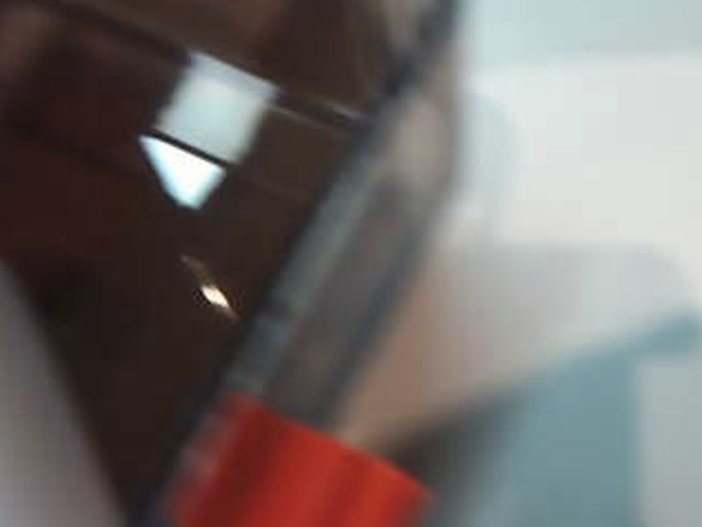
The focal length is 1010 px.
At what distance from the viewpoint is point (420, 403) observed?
230 millimetres

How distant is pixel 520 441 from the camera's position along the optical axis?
223mm

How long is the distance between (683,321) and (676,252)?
1.8cm

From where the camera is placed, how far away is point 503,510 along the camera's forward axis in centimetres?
21.6

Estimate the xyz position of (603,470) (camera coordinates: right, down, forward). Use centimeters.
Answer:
(5.6, 4.6, 21.7)

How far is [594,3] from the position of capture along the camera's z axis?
27.4cm

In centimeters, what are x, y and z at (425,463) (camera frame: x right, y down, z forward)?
(1.7, 4.5, 22.3)

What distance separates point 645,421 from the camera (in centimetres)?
22.1

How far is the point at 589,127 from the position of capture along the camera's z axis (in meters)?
0.26

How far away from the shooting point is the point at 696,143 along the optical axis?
0.823 ft

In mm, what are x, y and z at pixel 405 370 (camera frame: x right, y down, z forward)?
(13, 25, 234)

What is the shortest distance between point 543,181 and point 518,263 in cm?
2.4

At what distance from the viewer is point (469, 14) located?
277mm

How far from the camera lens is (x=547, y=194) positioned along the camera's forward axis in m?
0.25
